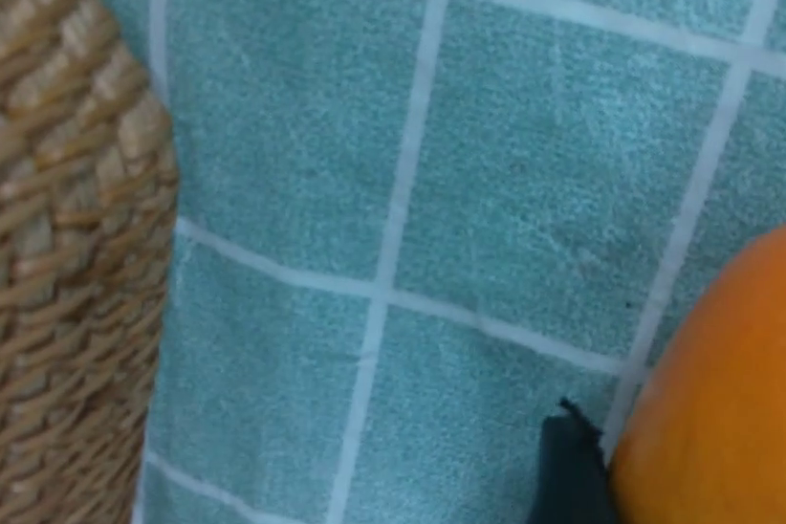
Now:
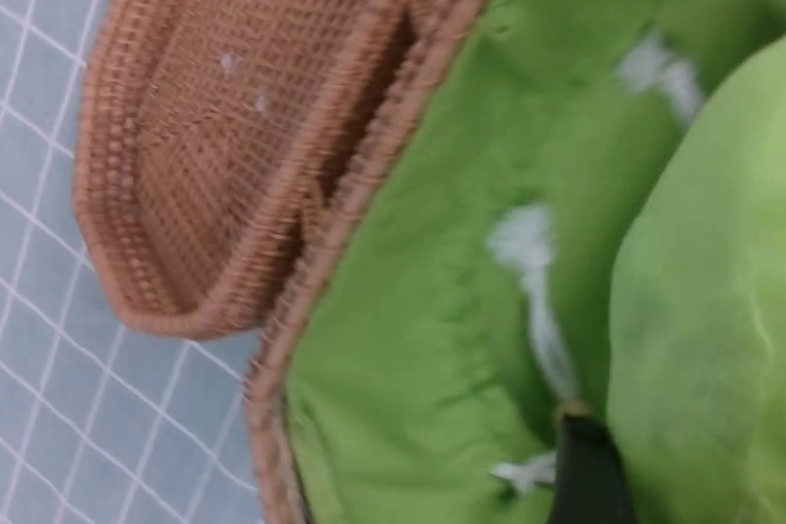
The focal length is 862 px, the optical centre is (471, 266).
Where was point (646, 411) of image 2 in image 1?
moved
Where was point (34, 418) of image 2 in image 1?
out of view
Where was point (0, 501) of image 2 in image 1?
out of view
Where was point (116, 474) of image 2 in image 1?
out of view
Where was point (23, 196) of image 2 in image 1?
out of view
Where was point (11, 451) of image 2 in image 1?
out of view
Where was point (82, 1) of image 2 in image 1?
out of view
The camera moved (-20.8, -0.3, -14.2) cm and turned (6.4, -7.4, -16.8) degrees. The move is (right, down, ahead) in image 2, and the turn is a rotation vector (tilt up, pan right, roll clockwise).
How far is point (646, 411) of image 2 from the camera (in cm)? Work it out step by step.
Match in image 1: it moved, so can't triangulate
Estimated depth ≈ 9.8 cm
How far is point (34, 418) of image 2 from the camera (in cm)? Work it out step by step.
Match in image 1: out of view, so can't triangulate
Estimated depth ≈ 50.9 cm
